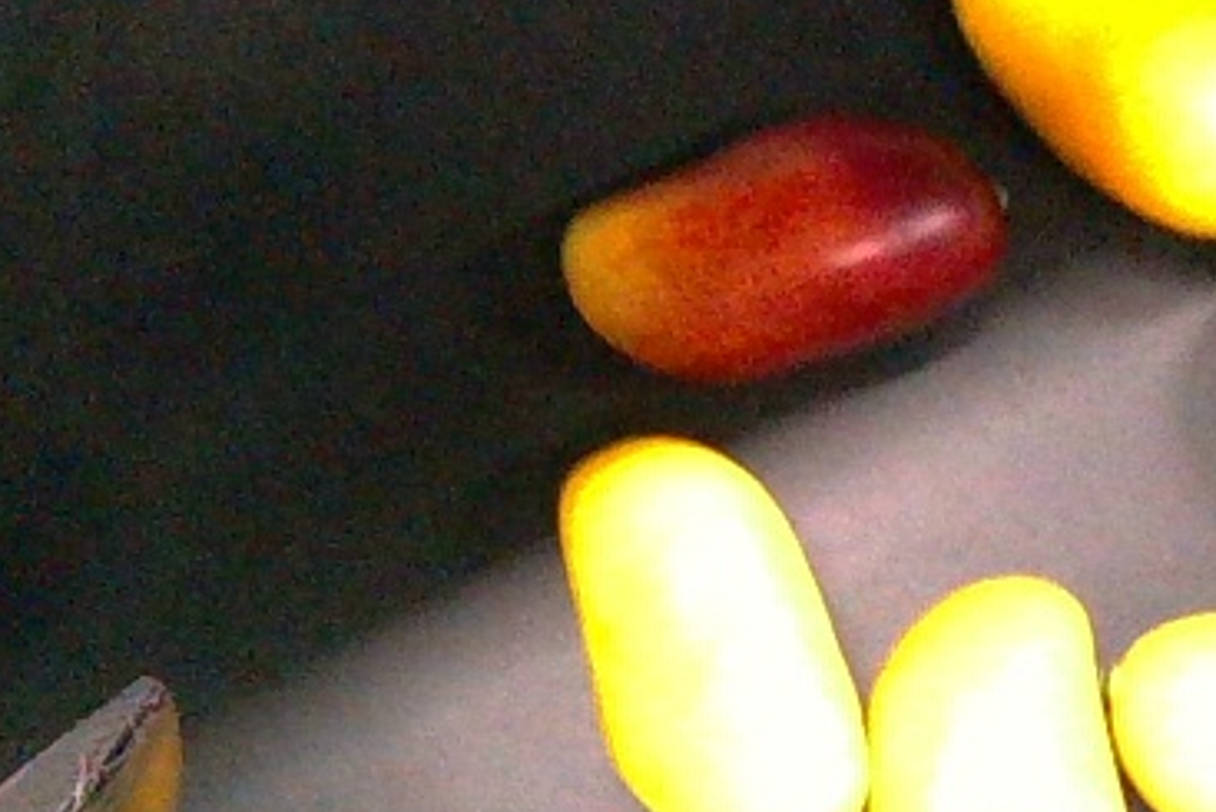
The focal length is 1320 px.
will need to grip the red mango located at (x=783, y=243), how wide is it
I'd estimate 6.6 cm.

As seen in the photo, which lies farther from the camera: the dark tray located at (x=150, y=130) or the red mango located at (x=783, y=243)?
The more distant is the dark tray.

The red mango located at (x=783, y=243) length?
My estimate is 11.9 cm.

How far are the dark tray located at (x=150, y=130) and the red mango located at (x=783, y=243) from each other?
Somewhere around 23.0 cm.

